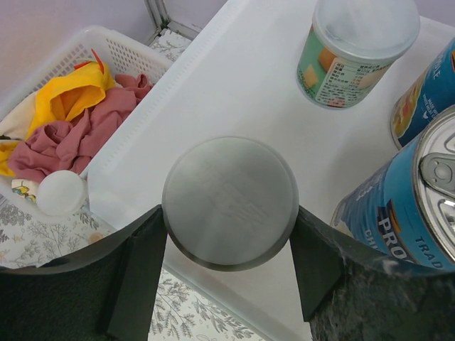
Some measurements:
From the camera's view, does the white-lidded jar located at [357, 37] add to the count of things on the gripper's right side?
Yes
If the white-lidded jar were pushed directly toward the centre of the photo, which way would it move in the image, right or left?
Left
